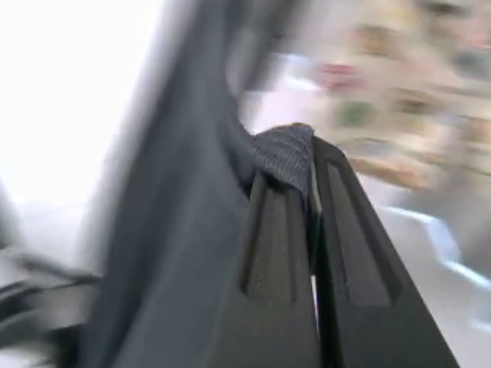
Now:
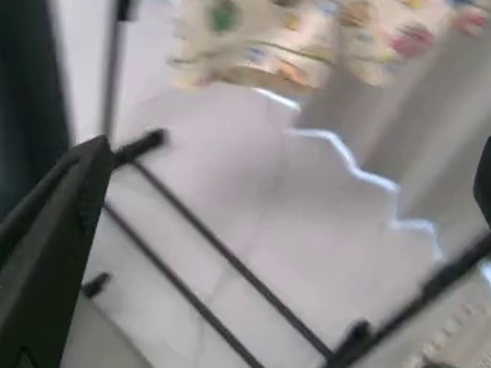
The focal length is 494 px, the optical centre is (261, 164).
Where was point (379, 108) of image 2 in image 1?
[489, 206]
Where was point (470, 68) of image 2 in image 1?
out of view
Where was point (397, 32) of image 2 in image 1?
out of view
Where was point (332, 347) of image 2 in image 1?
out of view
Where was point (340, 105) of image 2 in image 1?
[448, 194]
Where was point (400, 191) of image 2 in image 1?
out of view
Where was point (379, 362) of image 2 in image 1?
out of view
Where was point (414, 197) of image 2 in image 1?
out of view
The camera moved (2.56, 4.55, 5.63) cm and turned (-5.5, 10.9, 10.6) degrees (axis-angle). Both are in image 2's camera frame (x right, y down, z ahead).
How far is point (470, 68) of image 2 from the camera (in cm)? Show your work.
Same point in image 1: out of view, so can't triangulate
Depth: about 114.1 cm
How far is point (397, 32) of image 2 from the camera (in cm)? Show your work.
Same point in image 1: out of view, so can't triangulate
Depth: about 66.1 cm
